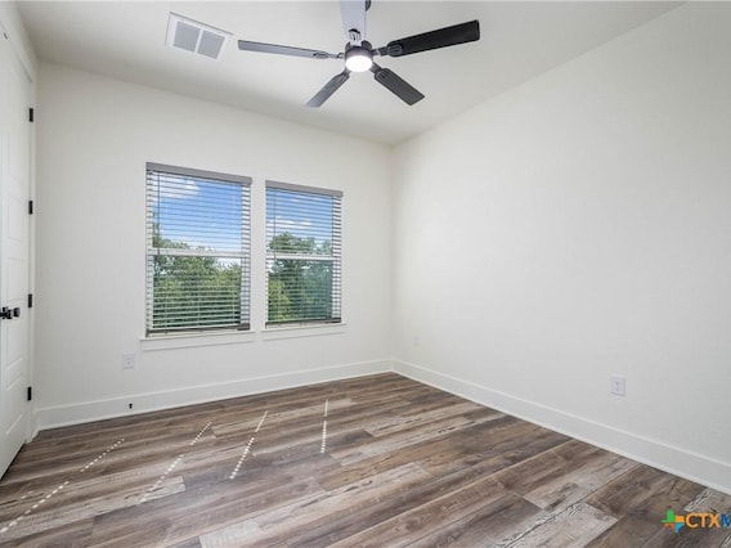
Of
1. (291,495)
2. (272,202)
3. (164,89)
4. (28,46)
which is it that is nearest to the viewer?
(291,495)

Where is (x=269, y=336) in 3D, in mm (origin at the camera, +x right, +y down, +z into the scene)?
(-972, 631, 3771)

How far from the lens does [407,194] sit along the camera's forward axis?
442 cm

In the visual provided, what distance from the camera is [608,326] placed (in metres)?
2.60

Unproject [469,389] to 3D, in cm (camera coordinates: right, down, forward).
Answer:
(98, 110, 358)

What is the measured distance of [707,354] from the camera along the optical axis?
2.17 meters

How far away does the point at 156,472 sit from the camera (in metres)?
2.19

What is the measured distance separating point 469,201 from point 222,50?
7.96 ft

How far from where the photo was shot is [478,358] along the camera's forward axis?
11.5ft

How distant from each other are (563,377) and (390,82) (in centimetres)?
247

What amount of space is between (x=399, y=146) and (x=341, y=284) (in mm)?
1826

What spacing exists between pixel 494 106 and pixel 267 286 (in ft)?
8.99

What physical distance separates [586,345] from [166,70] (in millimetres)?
3812

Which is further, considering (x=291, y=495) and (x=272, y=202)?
(x=272, y=202)

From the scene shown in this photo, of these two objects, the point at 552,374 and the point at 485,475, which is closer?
the point at 485,475

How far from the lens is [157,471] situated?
7.22 ft

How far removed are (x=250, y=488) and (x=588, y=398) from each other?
234 cm

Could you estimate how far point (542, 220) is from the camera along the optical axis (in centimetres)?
301

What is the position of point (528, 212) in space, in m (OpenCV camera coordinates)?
(1.34, -0.51, 3.12)

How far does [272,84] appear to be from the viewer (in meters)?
3.14

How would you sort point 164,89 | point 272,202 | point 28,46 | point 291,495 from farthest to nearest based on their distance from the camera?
point 272,202
point 164,89
point 28,46
point 291,495

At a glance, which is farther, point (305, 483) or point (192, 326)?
point (192, 326)

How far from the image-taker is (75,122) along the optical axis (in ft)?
9.54
